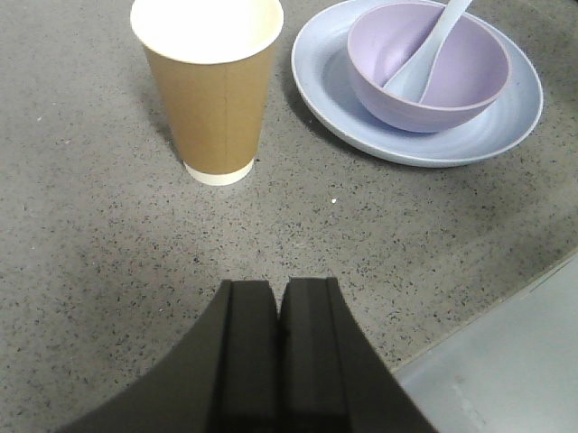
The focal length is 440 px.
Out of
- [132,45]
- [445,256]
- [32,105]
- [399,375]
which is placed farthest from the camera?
[132,45]

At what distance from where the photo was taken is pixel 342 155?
37.9 centimetres

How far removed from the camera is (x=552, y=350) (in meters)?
0.298

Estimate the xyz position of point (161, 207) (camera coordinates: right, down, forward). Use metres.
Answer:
(-0.089, 0.008, 0.343)

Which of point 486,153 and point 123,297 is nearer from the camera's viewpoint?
point 123,297

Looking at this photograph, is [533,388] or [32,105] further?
[32,105]

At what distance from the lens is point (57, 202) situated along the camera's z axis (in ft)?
1.121

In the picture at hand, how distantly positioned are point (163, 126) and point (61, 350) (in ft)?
0.649

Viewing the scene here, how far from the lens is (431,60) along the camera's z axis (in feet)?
1.291

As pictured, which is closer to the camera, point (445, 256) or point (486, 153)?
point (445, 256)

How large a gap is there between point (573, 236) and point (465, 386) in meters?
0.157

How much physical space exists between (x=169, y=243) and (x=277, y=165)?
0.360 ft

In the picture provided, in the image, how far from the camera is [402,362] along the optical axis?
286mm

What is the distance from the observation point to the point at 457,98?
39.8 cm

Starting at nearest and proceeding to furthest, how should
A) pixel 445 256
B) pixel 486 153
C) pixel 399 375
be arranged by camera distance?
1. pixel 399 375
2. pixel 445 256
3. pixel 486 153

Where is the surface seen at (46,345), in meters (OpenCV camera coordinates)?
(-0.143, 0.092, 0.278)

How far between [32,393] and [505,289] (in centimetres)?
31.5

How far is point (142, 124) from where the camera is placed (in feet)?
1.289

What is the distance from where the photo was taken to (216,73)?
9.98 inches

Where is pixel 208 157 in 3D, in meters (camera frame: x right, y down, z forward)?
(-0.051, -0.029, 0.327)

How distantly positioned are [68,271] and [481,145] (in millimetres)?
338

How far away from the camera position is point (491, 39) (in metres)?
0.383

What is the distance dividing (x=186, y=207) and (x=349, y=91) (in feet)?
0.621
